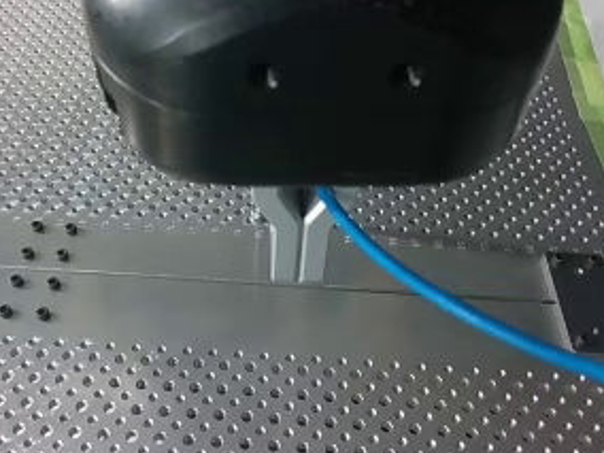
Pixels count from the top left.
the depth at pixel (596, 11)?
86.7 cm
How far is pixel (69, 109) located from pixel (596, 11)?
66.9 cm
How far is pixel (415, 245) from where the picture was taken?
58.2 cm
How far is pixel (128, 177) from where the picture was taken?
61.1 cm
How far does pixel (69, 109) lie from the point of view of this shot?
67.0 cm
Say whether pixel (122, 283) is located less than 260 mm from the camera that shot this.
no
